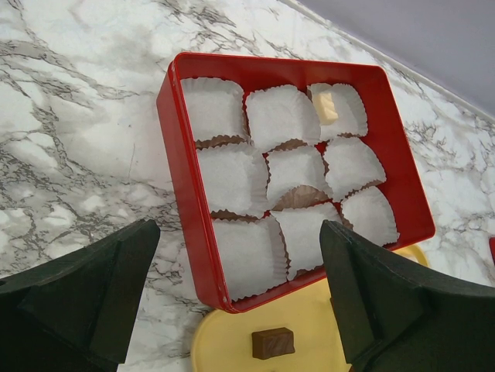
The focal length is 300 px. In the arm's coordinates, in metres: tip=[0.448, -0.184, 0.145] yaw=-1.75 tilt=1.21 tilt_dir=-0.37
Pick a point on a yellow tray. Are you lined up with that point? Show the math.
Yellow tray: pixel (220, 349)
Spot straight below the gripper: (172, 250)
Offset right in the image ≈ 0.045 m
Offset up in the image ≈ -0.079 m
Image right, in the arm's axes = (cos(yaw), sin(yaw)) = (cos(-1.75), sin(-1.75)) = (-0.178, -0.984)
Image up, in the arm's axes = (-sin(yaw), cos(yaw)) = (0.984, -0.178)
Move = offset right * image right + offset up * image up = 0.045 * (-0.178, -0.984) + (-0.079) * (0.984, -0.178) = (-0.086, -0.030) m
Goal = tip + move = (0.448, -0.184) + (-0.086, -0.030) = (0.362, -0.214) m
Length of the move = sqrt((-0.086)^2 + (-0.030)^2) = 0.091 m
Lined up (within 0.02 m)? 0.091 >= 0.02, so no
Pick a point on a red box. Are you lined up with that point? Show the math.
Red box: pixel (255, 73)
Spot straight below the gripper: (172, 250)
Offset right in the image ≈ 0.055 m
Offset up in the image ≈ 0.166 m
Image right, in the arm's axes = (cos(yaw), sin(yaw)) = (cos(-1.75), sin(-1.75)) = (-0.178, -0.984)
Image up, in the arm's axes = (-sin(yaw), cos(yaw)) = (0.984, -0.178)
Move = offset right * image right + offset up * image up = 0.055 * (-0.178, -0.984) + 0.166 * (0.984, -0.178) = (0.154, -0.084) m
Goal = tip + move = (0.448, -0.184) + (0.154, -0.084) = (0.602, -0.268) m
Length of the move = sqrt(0.154^2 + (-0.084)^2) = 0.175 m
Lined up (within 0.02 m)? 0.175 >= 0.02, so no
